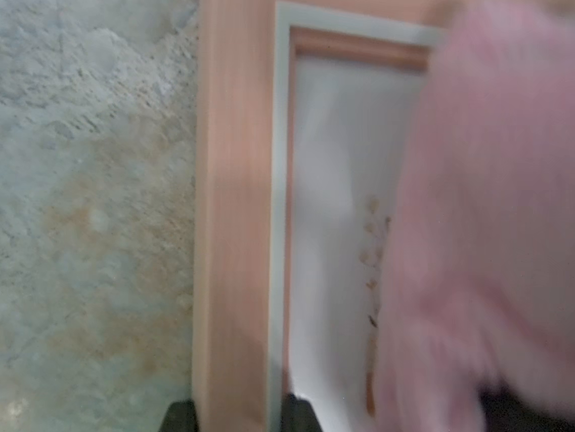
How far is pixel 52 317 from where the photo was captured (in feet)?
0.271

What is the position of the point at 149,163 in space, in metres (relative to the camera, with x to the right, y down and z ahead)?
(-0.039, -0.014, 0.091)

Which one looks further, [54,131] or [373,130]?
[373,130]

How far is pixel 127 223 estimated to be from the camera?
0.089m

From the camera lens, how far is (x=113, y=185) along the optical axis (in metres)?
0.088

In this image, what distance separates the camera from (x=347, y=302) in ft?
0.351

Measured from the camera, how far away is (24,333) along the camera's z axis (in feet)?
0.263

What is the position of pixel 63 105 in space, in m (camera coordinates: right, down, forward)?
(-0.060, -0.028, 0.083)

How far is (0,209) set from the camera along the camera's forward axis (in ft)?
0.256

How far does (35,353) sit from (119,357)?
0.022 metres

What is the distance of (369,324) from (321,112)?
6.2cm

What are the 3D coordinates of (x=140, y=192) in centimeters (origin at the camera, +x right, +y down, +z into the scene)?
(-4.2, -0.6, 9.0)

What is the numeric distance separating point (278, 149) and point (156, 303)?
2.09 inches

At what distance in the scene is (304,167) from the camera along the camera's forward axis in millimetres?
101

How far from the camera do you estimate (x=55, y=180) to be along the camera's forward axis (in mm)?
82

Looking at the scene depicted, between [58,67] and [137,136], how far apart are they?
0.085ft

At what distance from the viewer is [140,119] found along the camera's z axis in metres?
0.090

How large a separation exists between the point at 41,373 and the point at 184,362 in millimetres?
38

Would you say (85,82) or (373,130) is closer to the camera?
(85,82)

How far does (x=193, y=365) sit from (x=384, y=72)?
0.096m
